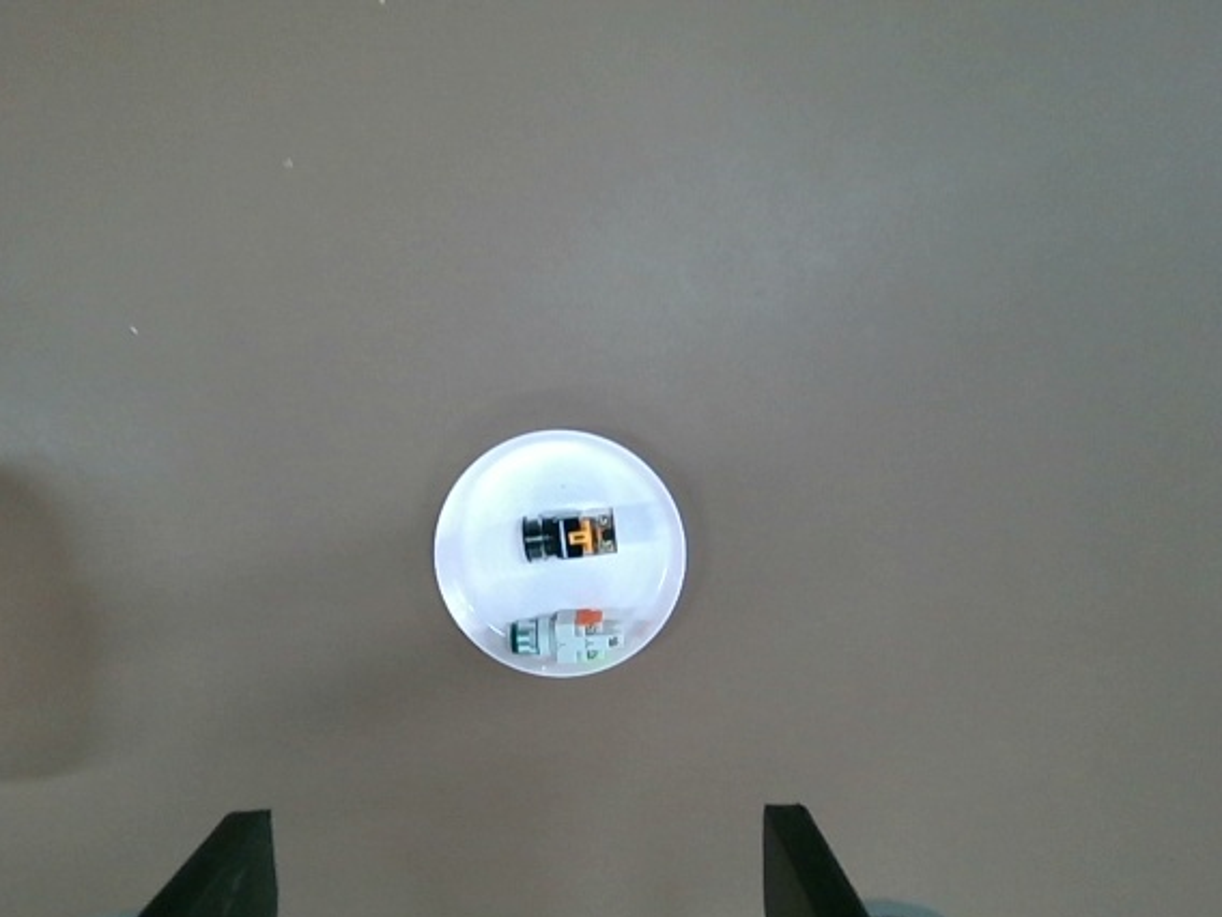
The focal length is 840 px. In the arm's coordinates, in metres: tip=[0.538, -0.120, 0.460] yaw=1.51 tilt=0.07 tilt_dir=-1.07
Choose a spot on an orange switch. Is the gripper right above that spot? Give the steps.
Orange switch: at (573, 534)
Spot straight below the gripper: (588, 505)
Offset right in the picture: about -0.010 m
Offset up in the picture: about -0.017 m
Picture right, in the arm's axes = (cos(yaw), sin(yaw)) = (cos(1.51), sin(1.51)) = (0.061, 0.998)
Picture up, in the arm's axes = (-sin(yaw), cos(yaw)) = (-0.998, 0.061)
Move = offset right * picture right + offset up * picture up = -0.010 * (0.061, 0.998) + (-0.017) * (-0.998, 0.061) = (0.016, -0.011) m
Goal = tip + move = (0.538, -0.120) + (0.016, -0.011) = (0.554, -0.131) m
Length of the move = sqrt(0.016^2 + (-0.011)^2) = 0.019 m
Lined up (within 0.02 m)? 0.019 < 0.02, so yes
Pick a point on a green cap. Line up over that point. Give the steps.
Green cap: at (569, 636)
Spot straight below the gripper: (588, 505)
Offset right in the picture: about -0.013 m
Offset up in the picture: about -0.091 m
Picture right, in the arm's axes = (cos(yaw), sin(yaw)) = (cos(1.51), sin(1.51)) = (0.061, 0.998)
Picture up, in the arm's axes = (-sin(yaw), cos(yaw)) = (-0.998, 0.061)
Move = offset right * picture right + offset up * picture up = -0.013 * (0.061, 0.998) + (-0.091) * (-0.998, 0.061) = (0.090, -0.019) m
Goal = tip + move = (0.538, -0.120) + (0.090, -0.019) = (0.628, -0.139) m
Length of the move = sqrt(0.090^2 + (-0.019)^2) = 0.092 m
Lined up before moving (within 0.02 m)? 0.092 >= 0.02, so no
